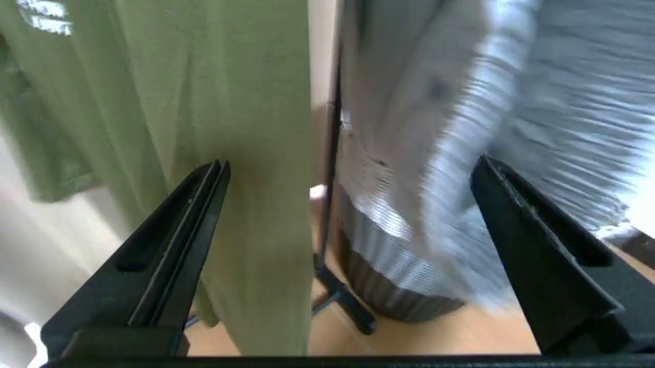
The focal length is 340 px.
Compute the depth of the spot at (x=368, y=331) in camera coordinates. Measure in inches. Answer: 30.4 inches.
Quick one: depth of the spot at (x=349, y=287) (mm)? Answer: 851 millimeters.
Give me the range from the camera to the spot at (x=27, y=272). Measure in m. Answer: 0.599 meters.
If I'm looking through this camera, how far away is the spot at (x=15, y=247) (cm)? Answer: 56.4 centimeters.
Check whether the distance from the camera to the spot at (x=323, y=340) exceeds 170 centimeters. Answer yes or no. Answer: No.
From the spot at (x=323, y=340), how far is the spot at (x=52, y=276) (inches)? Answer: 22.5 inches.
